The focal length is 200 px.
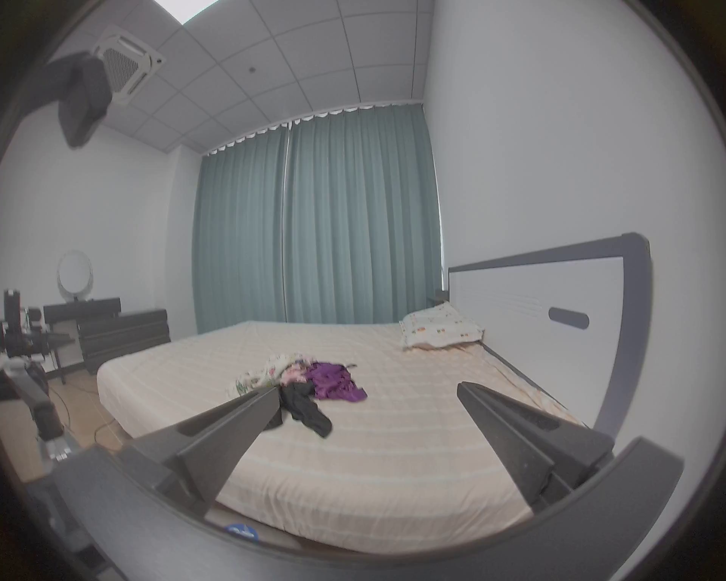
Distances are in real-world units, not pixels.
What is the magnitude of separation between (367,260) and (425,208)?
0.803 meters

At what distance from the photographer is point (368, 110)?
1847mm

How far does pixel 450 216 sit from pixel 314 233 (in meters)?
1.369

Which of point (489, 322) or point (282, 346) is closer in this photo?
point (489, 322)

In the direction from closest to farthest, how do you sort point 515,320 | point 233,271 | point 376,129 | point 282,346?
point 515,320 → point 282,346 → point 376,129 → point 233,271

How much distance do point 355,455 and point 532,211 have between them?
0.891m

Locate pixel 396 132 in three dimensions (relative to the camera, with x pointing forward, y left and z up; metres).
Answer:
(1.830, -0.381, 1.785)

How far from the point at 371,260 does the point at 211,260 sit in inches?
86.21

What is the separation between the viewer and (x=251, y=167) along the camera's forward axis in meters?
2.095

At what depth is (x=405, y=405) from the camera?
0.540m

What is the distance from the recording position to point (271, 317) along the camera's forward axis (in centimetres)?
217.6

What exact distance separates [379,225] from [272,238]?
122.9cm

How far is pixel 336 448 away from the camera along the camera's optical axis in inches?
15.04

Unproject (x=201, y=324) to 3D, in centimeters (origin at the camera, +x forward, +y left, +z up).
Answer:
(237.3, 238.2, -49.7)

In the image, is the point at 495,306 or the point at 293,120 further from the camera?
the point at 293,120

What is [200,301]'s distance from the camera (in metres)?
2.344

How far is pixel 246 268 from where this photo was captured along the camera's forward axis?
2.191 m

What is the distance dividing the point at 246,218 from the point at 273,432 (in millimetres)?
2462

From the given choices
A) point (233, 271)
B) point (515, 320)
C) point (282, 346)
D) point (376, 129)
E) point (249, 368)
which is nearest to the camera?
point (515, 320)

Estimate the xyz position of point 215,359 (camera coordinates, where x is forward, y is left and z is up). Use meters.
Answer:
(0.862, 0.781, -0.362)

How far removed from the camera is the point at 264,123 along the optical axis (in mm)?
1930

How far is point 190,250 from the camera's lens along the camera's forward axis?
2258 mm

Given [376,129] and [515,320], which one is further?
[376,129]
